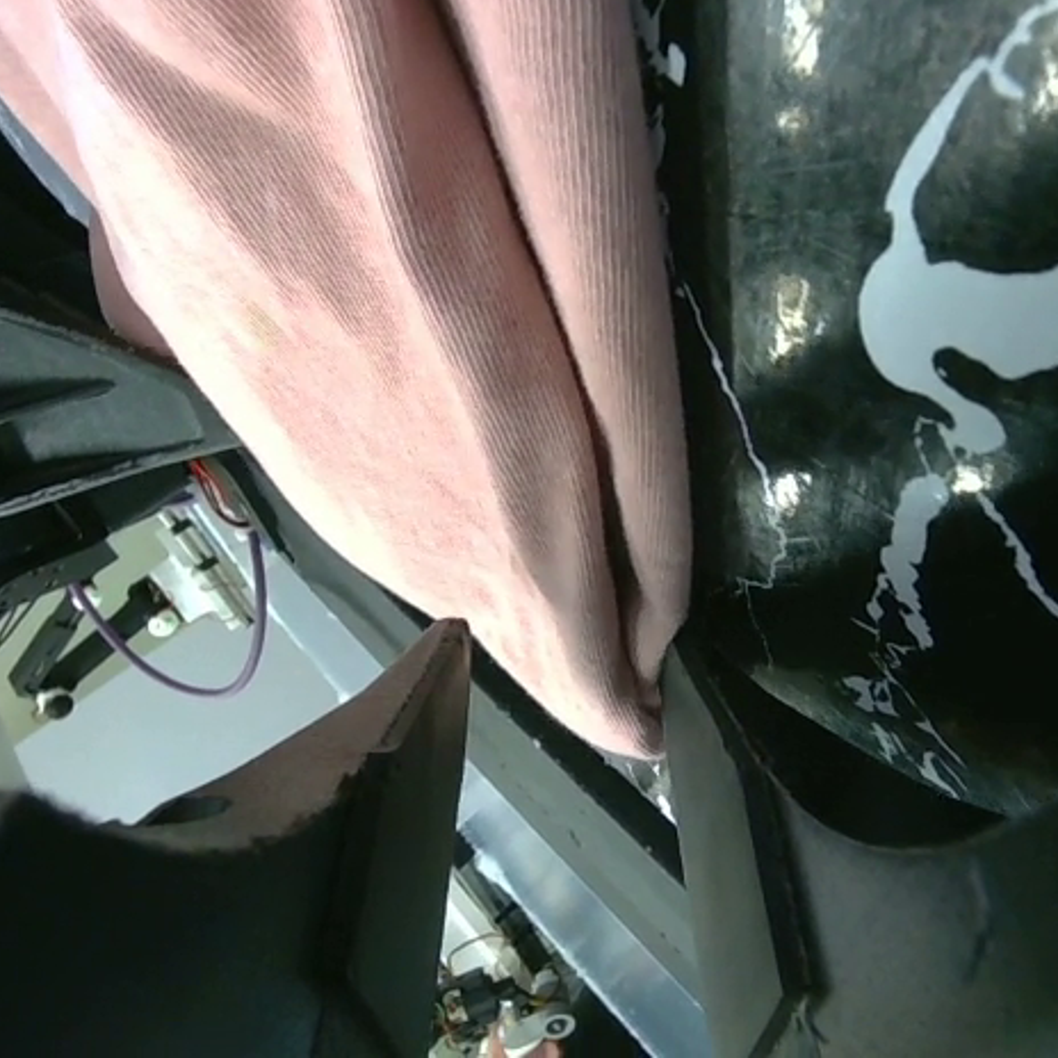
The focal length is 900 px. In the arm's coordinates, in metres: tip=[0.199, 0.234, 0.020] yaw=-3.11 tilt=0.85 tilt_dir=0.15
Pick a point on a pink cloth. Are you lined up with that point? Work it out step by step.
Pink cloth: pixel (365, 178)
Spot straight below the gripper: (564, 636)
Error right in the picture ≈ -0.027 m
Error up in the picture ≈ 0.075 m
Picture right, in the arm's axes = (cos(yaw), sin(yaw)) = (cos(-3.11), sin(-3.11)) = (-1.000, -0.032)
Picture up, in the arm's axes = (-sin(yaw), cos(yaw)) = (0.032, -1.000)
Move = error right · picture right + error up · picture up = -0.027 · (-1.000, -0.032) + 0.075 · (0.032, -1.000) = (0.029, -0.074) m
Goal = tip + move = (0.199, 0.234) + (0.029, -0.074) = (0.228, 0.160) m
Length of the move = √(0.029² + (-0.074)²) = 0.079 m
Lined up (within 0.02 m)? 0.079 ≥ 0.02, so no
